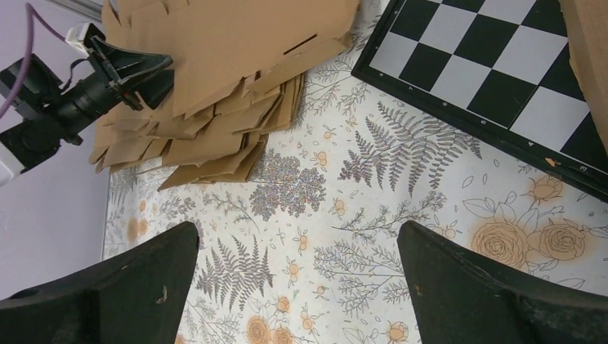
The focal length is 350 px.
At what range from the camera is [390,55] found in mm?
337

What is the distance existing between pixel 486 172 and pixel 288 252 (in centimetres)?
22.5

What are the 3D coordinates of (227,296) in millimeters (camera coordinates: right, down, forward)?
(-102, 166, 466)

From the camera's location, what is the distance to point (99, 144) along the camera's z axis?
726 millimetres

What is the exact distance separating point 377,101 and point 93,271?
1.045 feet

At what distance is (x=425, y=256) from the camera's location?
0.385 ft

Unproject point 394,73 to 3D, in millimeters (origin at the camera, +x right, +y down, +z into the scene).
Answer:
(84, -91, 332)

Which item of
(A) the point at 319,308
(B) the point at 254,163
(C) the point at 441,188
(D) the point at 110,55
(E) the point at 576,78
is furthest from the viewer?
(D) the point at 110,55

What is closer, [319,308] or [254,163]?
[319,308]

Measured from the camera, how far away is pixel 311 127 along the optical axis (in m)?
0.413

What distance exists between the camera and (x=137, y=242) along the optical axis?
0.638m

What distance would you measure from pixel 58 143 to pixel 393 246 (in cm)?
48.1

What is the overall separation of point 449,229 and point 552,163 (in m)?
0.092

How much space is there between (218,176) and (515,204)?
324 millimetres

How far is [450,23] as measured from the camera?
30.4cm

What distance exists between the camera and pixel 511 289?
0.241ft

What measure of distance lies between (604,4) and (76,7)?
3.110ft

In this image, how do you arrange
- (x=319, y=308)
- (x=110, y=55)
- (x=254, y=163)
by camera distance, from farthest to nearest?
(x=110, y=55) → (x=254, y=163) → (x=319, y=308)

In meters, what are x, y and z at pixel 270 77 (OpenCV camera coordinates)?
(-0.039, -0.112, 0.424)

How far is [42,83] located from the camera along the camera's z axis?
0.489m

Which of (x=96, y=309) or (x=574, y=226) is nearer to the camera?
(x=96, y=309)

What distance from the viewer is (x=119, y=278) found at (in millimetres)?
84

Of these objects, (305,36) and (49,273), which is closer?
(305,36)
